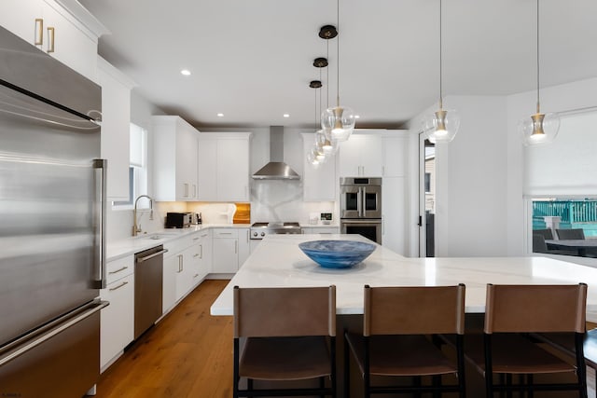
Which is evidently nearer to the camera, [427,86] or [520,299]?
[520,299]

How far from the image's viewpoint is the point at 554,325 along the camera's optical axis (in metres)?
1.30

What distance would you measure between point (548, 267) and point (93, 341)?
9.82 ft

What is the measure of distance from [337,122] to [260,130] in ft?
12.6

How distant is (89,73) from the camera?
201 cm

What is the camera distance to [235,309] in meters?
1.23

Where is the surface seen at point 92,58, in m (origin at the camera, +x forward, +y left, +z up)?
(2.05, 1.39, 0.95)

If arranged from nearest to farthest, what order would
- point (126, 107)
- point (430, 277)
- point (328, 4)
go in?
point (430, 277)
point (328, 4)
point (126, 107)

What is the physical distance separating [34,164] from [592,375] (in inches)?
113

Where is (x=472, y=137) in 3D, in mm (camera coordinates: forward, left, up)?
(3965, -2274, 805)

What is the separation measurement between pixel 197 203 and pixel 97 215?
381 cm

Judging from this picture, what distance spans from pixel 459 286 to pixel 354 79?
272 cm

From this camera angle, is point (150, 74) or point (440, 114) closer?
point (440, 114)

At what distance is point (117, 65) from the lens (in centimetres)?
299

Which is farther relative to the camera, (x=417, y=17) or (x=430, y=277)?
(x=417, y=17)

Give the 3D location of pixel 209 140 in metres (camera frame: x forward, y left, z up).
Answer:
(5.24, 1.54, 1.01)

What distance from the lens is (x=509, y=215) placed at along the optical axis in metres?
3.97

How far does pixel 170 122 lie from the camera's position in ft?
14.1

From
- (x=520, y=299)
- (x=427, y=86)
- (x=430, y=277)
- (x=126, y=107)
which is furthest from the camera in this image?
(x=427, y=86)

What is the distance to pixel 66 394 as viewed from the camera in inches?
66.5

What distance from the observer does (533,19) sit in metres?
2.27

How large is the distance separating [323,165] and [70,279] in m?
4.14

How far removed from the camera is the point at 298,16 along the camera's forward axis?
221 centimetres
